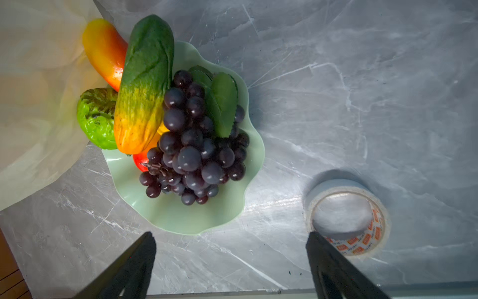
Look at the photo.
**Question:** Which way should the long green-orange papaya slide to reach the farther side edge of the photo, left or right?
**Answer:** right

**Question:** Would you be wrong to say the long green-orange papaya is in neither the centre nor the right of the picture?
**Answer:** no

